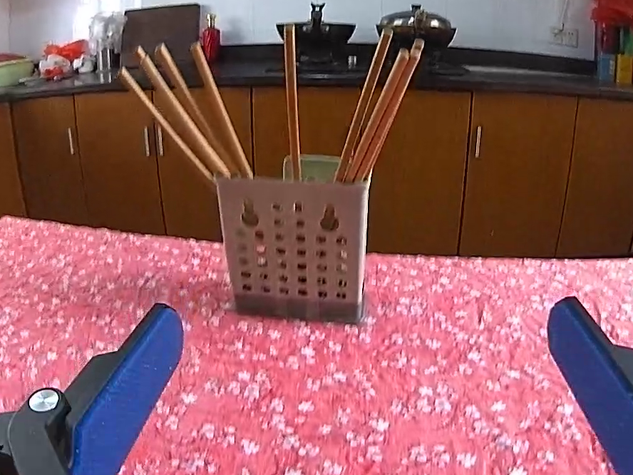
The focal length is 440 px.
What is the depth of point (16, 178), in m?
1.482
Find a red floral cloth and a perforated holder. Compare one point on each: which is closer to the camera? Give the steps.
Red floral cloth: at (408, 473), depth ≈ 23.6 cm
Perforated holder: at (294, 237), depth ≈ 37.2 cm
Comparison: 23.6 < 37.2
Closer to the camera: red floral cloth
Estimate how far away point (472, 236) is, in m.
1.621
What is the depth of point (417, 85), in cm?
144.6
